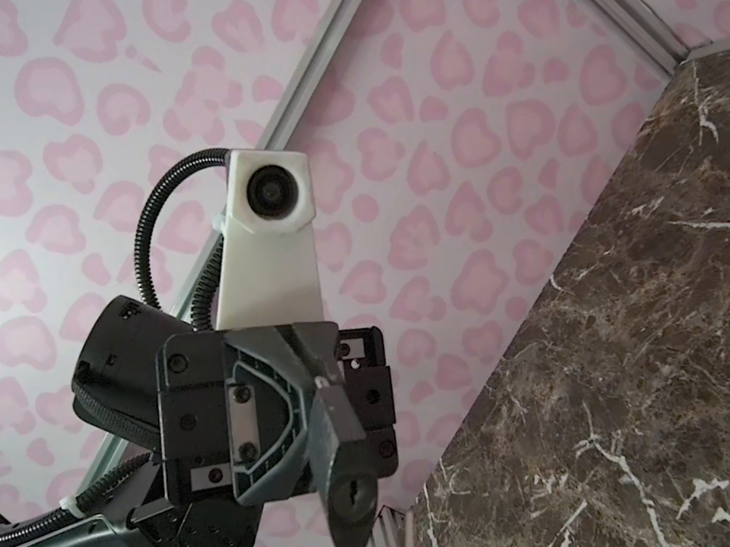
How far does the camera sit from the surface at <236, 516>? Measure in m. 0.307 m
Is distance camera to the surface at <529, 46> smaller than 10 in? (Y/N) N
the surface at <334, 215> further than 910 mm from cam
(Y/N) N
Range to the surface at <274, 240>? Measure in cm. 24.4 cm
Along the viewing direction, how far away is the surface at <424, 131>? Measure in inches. 28.5 in
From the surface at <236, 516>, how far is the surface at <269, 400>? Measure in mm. 132 mm
